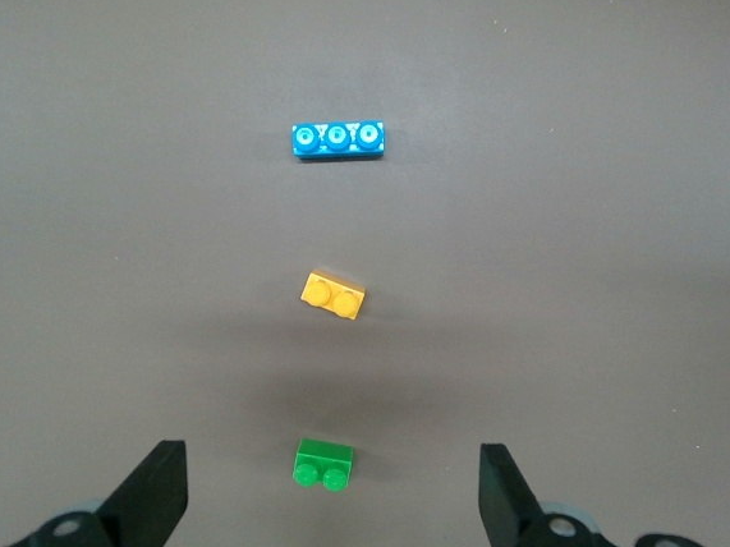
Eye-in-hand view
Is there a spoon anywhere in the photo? No, there isn't
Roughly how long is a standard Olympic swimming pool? A standard Olympic swimming pool is 50 metres long.
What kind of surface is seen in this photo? A plain grey surface
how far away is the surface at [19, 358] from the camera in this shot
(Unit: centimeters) Roughly 58.0 cm.
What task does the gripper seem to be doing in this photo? It seems to be getting ready to pick up one of the toy bricks.
